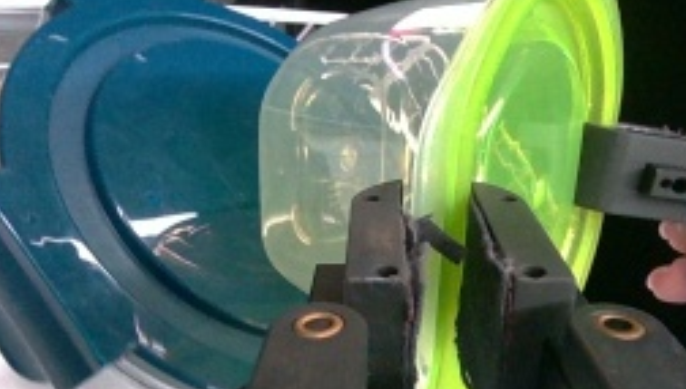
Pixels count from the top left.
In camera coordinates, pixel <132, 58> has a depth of 181 millimeters.
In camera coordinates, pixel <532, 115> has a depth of 174 millimeters.
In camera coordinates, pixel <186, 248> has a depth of 160 millimeters.
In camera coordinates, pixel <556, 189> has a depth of 185 millimeters.
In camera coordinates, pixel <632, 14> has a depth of 1030 millimeters.
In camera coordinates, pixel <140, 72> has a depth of 181 millimeters.
